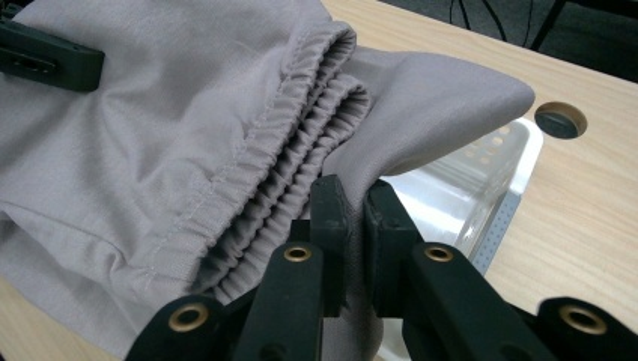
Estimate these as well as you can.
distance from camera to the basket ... 12.8 inches.
